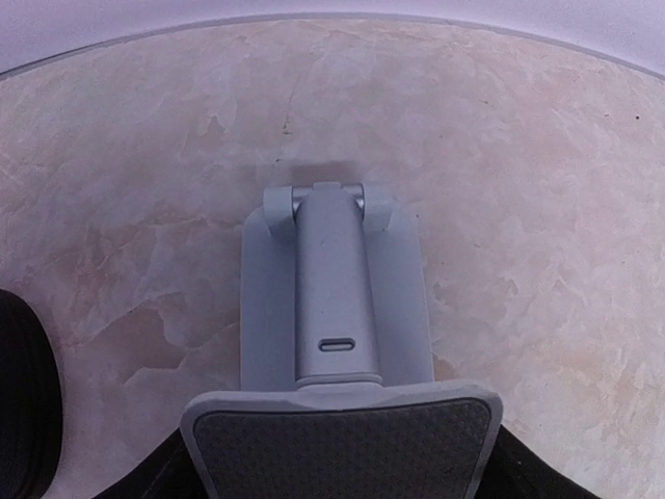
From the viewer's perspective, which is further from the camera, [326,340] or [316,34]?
[316,34]

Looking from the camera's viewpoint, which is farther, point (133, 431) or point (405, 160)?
point (405, 160)

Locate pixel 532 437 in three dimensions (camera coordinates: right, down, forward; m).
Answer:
(0.077, 0.072, 0.115)

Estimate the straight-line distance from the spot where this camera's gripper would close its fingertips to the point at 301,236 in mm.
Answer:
59

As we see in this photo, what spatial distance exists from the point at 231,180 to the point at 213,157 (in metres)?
0.02

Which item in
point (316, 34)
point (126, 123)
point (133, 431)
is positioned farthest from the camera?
point (316, 34)

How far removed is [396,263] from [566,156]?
0.11m

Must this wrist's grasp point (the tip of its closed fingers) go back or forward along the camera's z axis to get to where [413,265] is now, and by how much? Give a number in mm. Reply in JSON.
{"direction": "forward", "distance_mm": 42}

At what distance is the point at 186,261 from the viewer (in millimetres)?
141

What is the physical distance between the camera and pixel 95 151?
0.16m

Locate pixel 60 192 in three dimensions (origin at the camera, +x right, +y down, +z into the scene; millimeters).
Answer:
(-144, -30, 155)

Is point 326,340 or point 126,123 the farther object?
point 126,123

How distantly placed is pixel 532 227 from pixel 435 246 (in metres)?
0.05

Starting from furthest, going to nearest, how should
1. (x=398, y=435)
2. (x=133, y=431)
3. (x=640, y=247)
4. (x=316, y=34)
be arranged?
(x=316, y=34), (x=640, y=247), (x=133, y=431), (x=398, y=435)

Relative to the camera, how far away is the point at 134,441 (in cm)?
11.5

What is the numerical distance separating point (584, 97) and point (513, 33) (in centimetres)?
6.7

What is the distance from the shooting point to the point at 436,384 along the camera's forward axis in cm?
6.4

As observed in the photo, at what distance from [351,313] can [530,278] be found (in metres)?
0.09

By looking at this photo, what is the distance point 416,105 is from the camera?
0.17 metres

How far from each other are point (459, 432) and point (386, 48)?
0.633 feet

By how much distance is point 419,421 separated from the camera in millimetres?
61

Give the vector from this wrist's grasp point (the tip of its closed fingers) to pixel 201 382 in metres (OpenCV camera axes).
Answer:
(-0.050, -0.002, 0.030)

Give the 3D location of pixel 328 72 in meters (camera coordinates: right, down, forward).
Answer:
(-0.002, -0.093, 0.177)

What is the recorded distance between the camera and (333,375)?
3.13 inches

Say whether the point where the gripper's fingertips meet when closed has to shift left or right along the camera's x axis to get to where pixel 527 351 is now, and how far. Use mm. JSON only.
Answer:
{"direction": "right", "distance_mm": 75}

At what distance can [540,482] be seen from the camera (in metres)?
0.05

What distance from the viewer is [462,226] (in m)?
0.15
